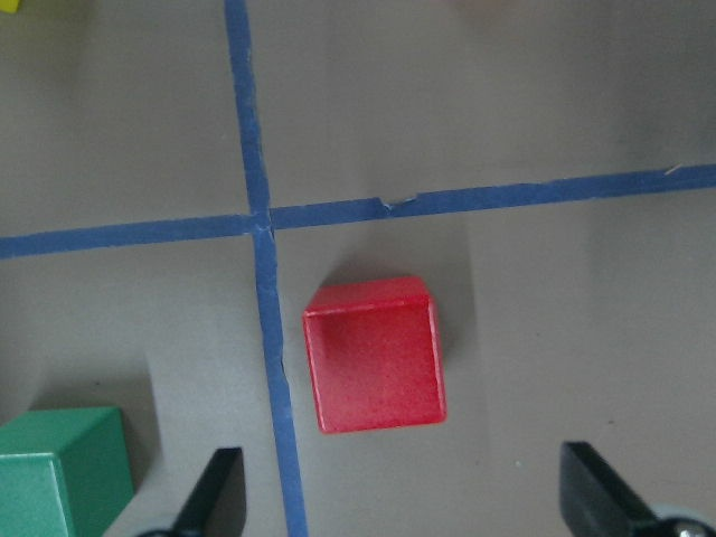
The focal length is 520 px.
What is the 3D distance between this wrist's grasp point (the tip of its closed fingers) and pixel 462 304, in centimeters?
9.4

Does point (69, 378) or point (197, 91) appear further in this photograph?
point (69, 378)

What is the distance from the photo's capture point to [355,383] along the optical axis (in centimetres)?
19.4

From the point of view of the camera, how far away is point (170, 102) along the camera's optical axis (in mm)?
229

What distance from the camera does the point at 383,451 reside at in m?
0.249

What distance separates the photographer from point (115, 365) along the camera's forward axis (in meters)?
0.248

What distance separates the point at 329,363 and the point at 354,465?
83 millimetres

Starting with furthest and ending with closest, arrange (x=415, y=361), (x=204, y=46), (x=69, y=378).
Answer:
(x=69, y=378) → (x=204, y=46) → (x=415, y=361)

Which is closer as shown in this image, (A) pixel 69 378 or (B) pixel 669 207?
(B) pixel 669 207

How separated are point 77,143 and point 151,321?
87 millimetres

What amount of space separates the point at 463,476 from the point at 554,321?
85mm

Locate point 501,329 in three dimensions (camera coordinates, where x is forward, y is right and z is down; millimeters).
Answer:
(238, 65, 28)

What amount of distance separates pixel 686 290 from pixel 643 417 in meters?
0.062

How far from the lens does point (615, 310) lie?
234mm

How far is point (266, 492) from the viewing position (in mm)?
254

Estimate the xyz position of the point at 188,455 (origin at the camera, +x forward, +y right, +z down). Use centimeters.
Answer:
(25.3, -8.4, 9.1)

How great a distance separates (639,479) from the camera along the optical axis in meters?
0.245

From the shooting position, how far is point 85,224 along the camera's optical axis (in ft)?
0.783

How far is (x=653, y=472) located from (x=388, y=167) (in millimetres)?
190

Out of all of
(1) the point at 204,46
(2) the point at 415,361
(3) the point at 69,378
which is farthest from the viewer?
(3) the point at 69,378

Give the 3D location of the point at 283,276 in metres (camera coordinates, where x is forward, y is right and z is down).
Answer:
(0.239, -0.035, 0.004)

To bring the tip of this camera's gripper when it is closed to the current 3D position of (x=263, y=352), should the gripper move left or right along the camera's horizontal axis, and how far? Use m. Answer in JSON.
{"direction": "left", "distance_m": 0.057}

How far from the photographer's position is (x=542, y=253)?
0.232 m

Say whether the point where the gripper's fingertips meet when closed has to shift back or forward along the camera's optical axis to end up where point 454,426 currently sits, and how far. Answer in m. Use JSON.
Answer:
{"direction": "forward", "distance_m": 0.086}

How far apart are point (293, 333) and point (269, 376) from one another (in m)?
0.024

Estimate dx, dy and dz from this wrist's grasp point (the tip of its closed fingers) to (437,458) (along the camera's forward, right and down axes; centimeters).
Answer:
(8.8, 2.5, 3.3)

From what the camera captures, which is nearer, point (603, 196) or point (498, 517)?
point (603, 196)
